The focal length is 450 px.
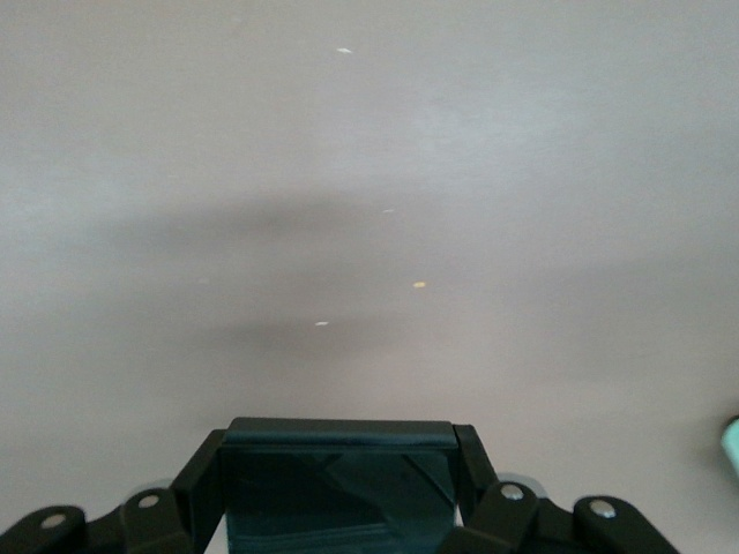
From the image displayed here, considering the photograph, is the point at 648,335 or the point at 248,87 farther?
the point at 648,335

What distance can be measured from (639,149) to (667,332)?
0.146m

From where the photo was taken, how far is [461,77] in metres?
0.310

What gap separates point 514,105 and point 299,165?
0.159m

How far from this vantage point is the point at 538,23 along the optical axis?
302 millimetres

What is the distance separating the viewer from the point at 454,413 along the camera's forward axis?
1.207ft

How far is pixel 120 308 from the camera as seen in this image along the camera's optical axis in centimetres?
35.0

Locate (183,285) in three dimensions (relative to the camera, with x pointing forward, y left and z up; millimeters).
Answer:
(345, 147, -5)

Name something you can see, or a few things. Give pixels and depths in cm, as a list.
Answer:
- phone (341, 491): 13.1 cm

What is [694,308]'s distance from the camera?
0.347 m

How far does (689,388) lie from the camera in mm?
362

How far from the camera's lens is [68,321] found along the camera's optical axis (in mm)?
352

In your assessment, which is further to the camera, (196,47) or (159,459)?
(159,459)

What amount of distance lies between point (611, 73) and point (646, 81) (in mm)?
25

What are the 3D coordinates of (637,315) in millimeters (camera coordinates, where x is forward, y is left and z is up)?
(348, -209, -29)

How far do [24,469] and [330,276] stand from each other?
1.044ft

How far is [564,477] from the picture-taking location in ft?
1.249

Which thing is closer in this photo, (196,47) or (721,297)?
(196,47)
